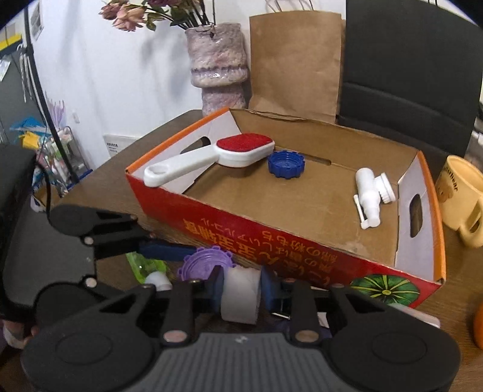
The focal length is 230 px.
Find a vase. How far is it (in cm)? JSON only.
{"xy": [217, 63], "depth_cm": 38.6}
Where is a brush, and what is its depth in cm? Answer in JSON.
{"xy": [211, 157], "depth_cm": 26.6}
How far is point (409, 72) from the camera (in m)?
0.224
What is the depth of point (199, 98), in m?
0.609
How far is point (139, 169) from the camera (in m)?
0.250
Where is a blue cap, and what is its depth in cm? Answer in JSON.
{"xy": [286, 164], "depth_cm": 31.1}
